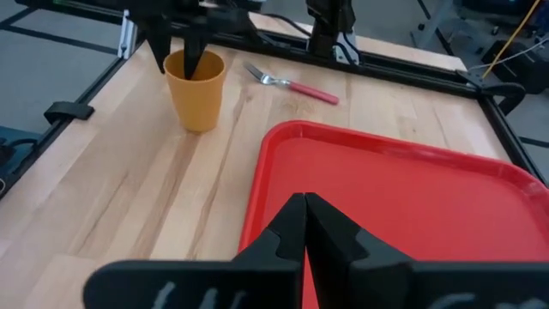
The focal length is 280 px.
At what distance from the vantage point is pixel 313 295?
11.39 inches

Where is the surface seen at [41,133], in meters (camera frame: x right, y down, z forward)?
(-0.318, -0.031, 0.371)

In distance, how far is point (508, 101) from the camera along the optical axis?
58.0cm

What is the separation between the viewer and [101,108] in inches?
16.36

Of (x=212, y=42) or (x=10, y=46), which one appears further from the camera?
(x=10, y=46)

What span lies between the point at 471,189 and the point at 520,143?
6.57 inches

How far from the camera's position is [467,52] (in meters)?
2.630

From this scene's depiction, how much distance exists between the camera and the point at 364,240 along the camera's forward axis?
6.7 centimetres

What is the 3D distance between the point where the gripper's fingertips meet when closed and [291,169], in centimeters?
28.3

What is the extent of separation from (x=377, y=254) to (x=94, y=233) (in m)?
0.329

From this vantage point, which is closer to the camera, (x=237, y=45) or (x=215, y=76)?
(x=215, y=76)

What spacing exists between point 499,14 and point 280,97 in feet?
10.888

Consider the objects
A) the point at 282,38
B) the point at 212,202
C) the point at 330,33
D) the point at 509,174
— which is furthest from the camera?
the point at 282,38

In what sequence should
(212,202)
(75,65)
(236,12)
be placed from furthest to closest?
(75,65) > (212,202) > (236,12)

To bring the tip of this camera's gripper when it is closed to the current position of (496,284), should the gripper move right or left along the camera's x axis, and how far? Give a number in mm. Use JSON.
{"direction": "right", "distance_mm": 18}

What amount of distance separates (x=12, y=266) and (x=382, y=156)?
466 millimetres

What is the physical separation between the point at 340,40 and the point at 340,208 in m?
0.396

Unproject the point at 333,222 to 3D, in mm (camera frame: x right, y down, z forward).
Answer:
(16, 19, 78)

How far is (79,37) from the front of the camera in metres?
1.966

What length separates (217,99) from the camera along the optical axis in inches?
14.95

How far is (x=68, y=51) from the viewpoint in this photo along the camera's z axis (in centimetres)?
184.0

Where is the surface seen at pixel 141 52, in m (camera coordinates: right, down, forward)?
(-0.256, -0.196, 0.523)

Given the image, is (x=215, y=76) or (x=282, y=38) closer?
(x=215, y=76)

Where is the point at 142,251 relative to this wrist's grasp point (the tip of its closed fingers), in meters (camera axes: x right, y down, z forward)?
(-0.153, 0.083, 0.184)

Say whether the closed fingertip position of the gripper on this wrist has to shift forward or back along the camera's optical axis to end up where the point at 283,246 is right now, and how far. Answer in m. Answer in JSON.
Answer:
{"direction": "back", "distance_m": 0.045}

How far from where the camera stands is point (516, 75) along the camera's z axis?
2330mm

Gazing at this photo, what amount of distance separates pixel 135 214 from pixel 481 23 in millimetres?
3796
